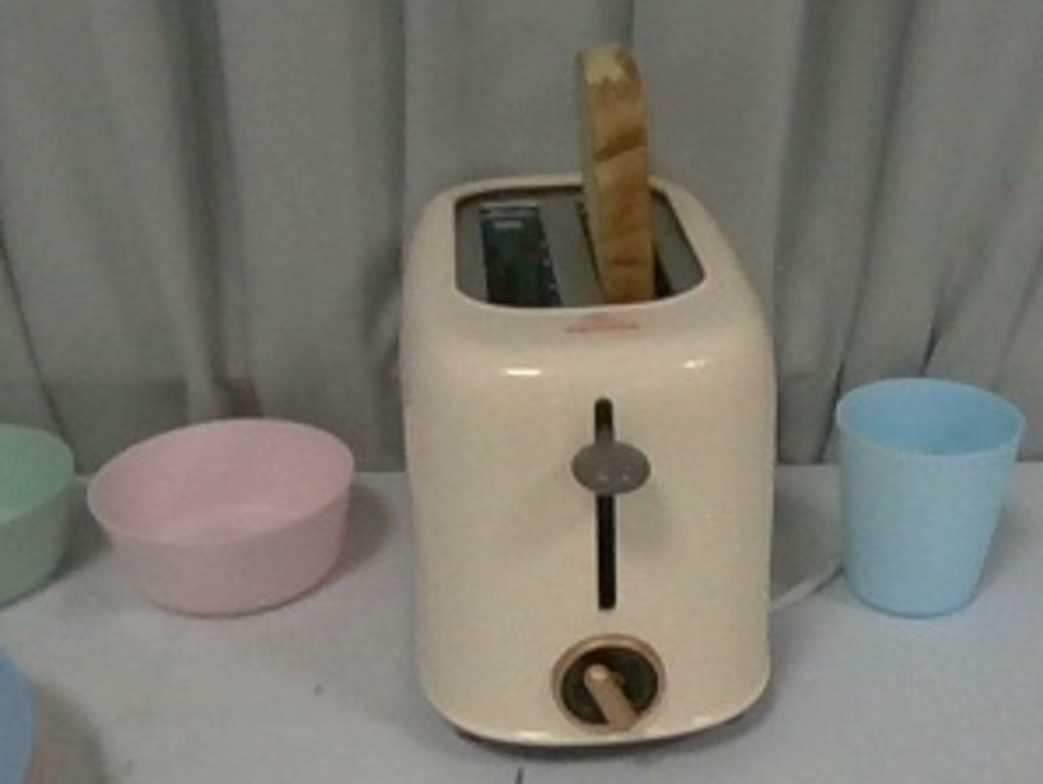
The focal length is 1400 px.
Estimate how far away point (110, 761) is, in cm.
52.6
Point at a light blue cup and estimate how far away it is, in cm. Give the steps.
Position in the image: (936, 544)
Edges: (931, 379), (931, 614)
Size in the image = 614 - 379 = 235 px
Physical size ≈ 10.3 cm
Depth = focal length · physical size / size in the image = 1400 · 10.3 / 235 = 61.4 cm
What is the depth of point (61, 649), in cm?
59.4
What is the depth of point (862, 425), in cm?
60.5
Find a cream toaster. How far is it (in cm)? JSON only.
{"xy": [586, 439], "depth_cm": 44.4}
